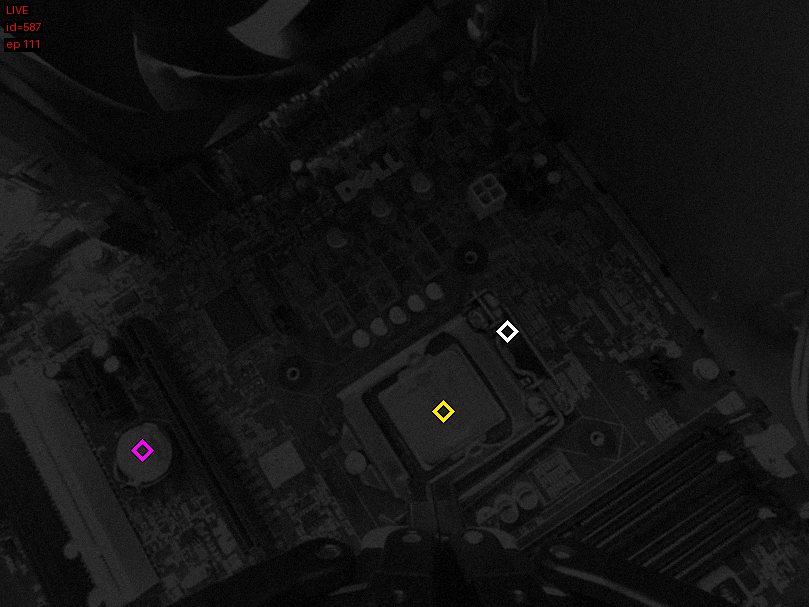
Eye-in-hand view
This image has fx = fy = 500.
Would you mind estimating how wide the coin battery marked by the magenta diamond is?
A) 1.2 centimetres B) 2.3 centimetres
B
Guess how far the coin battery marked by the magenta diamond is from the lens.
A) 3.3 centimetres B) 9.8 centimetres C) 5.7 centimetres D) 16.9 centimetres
D
